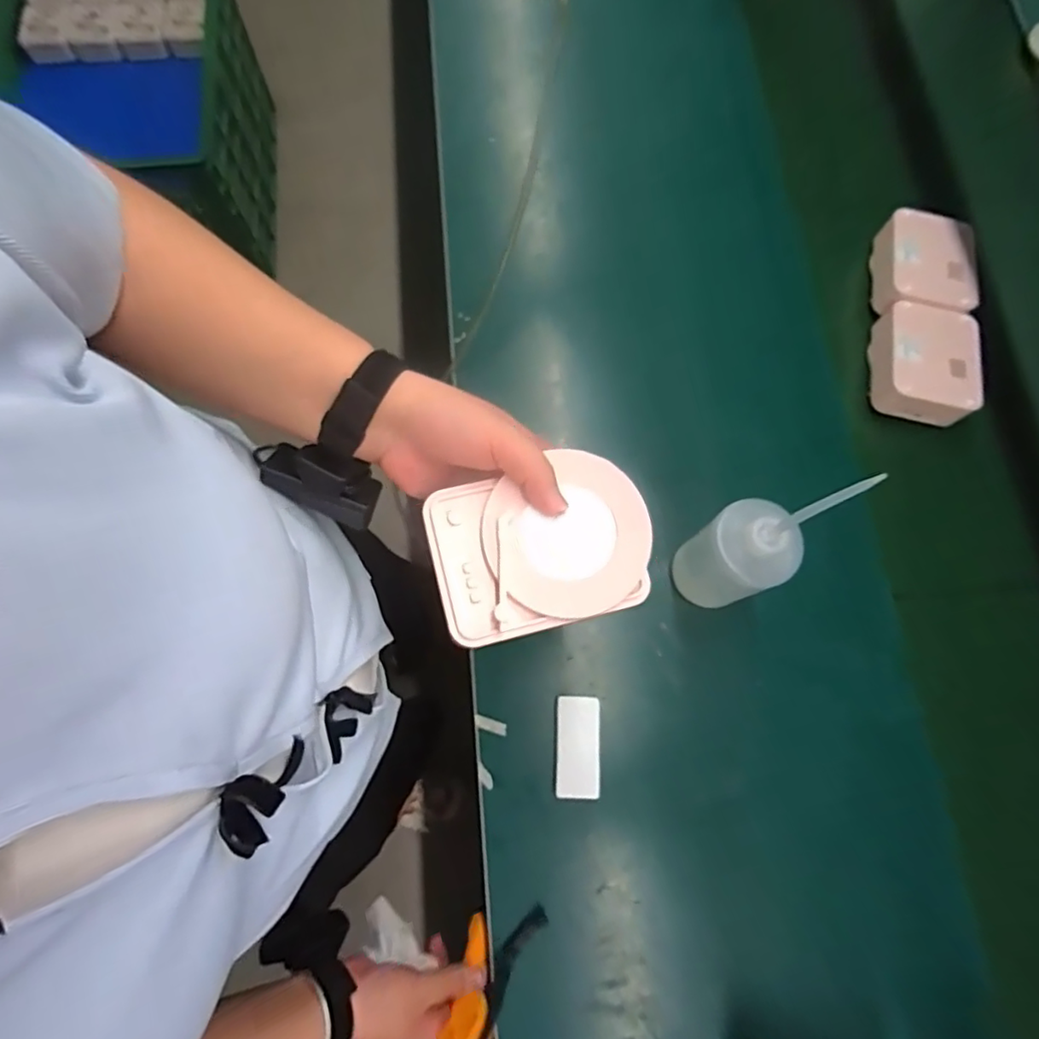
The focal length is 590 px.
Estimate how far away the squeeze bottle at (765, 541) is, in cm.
52.0
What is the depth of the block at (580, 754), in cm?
57.9
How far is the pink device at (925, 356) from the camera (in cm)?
67.1
